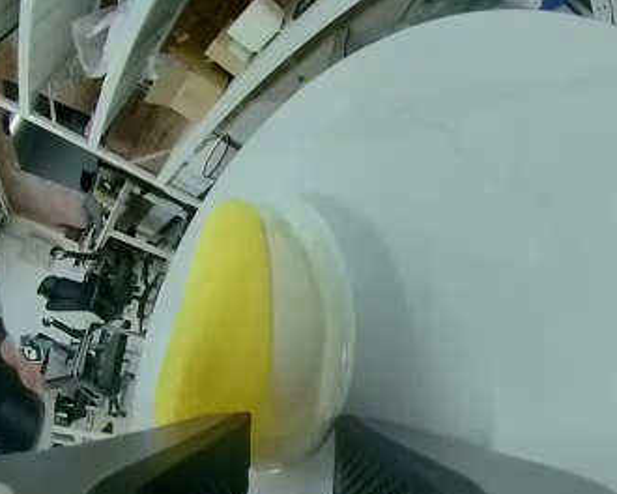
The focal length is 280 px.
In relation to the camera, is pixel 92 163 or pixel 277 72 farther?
pixel 92 163

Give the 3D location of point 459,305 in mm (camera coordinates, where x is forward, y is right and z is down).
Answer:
(96, 55, 21)

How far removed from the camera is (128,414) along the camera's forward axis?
2.220m

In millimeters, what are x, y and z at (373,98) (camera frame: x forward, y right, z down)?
(187, 45, -103)

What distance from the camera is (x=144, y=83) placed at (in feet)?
4.852

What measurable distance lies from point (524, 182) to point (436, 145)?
4.9 centimetres

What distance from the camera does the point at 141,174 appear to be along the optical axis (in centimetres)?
140.3

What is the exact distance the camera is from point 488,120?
0.116 m

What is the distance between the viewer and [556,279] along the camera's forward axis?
0.075m

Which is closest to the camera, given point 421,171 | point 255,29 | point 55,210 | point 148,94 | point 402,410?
point 402,410

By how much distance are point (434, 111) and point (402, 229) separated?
7.1 cm

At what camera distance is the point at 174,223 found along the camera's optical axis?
9.744 feet

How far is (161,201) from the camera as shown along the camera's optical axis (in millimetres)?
2286

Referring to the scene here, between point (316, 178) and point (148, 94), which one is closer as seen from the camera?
point (316, 178)

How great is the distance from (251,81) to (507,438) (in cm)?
104.6

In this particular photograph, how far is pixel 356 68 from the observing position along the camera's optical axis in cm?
22.1

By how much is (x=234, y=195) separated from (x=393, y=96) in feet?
0.582

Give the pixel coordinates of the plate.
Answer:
[313,337]
